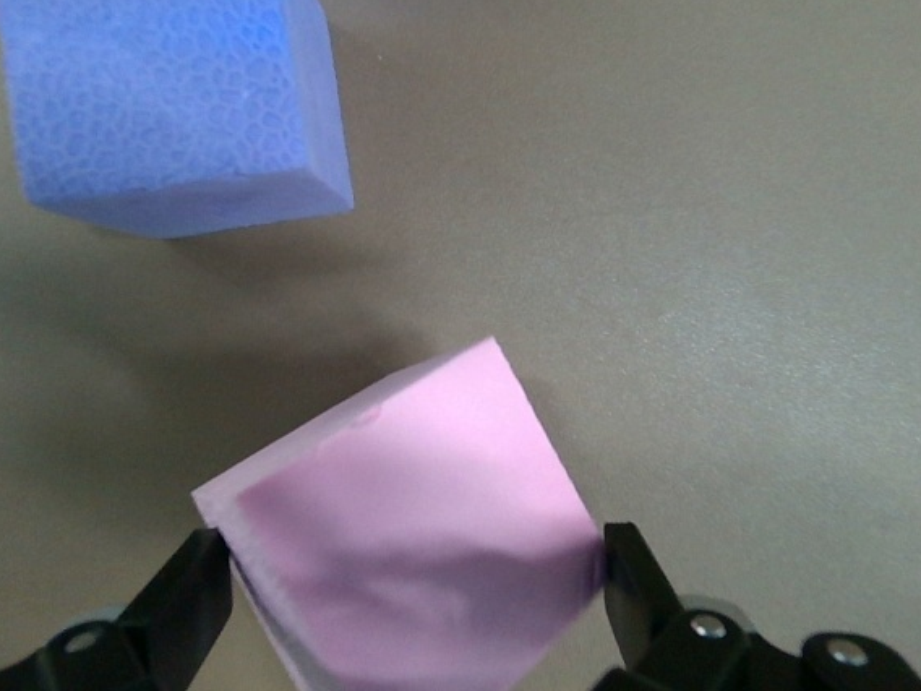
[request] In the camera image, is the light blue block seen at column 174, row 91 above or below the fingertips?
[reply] The light blue block seen at column 174, row 91 appears above the fingertips in the camera image.
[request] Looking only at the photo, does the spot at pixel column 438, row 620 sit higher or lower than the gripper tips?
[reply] The spot at pixel column 438, row 620 is lower in the photo.
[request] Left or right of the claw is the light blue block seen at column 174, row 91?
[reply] Looks like left.
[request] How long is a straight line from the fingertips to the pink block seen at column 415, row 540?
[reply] About 1.5 inches straight-line.
